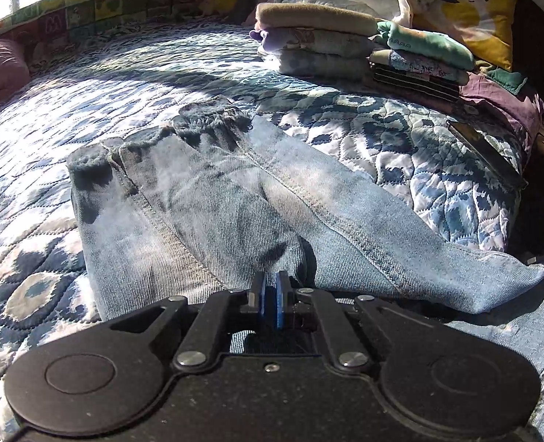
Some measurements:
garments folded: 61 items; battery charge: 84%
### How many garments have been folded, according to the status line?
61 items

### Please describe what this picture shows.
A black gripper is positioned in front of a faded blue denim garment lying on a blue and white patterned bed cover, with stacks of folded fabric items in the background.

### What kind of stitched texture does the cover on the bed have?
A quilted texture

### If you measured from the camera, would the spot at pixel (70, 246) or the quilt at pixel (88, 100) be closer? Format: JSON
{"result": "spot at pixel (70, 246)"}

